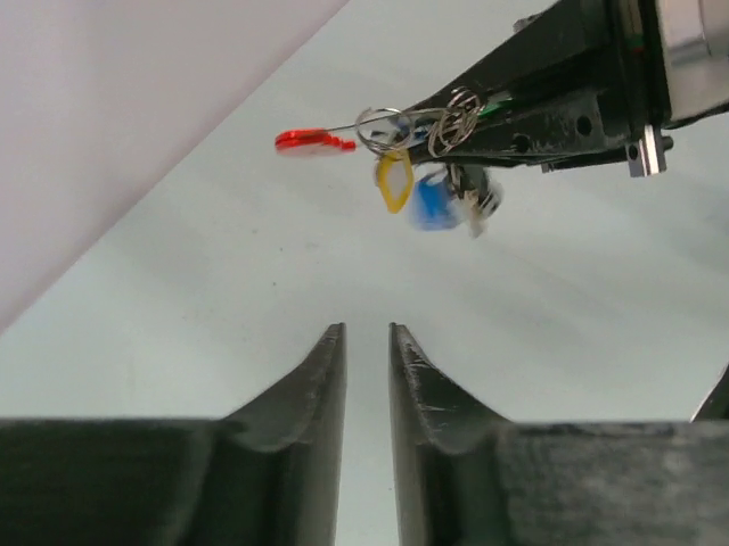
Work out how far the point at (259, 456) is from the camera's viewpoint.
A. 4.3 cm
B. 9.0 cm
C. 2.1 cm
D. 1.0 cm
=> A.
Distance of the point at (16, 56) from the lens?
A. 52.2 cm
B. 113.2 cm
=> A.
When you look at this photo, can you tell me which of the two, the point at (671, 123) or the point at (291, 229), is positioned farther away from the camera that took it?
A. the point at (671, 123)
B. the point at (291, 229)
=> B.
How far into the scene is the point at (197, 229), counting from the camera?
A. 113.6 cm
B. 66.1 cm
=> B.
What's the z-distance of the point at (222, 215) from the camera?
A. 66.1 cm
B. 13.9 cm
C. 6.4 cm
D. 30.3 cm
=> A.
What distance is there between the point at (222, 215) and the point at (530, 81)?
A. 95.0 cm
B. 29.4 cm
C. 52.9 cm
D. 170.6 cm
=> C.
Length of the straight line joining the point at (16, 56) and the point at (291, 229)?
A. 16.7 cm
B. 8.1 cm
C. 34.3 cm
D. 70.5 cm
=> C.
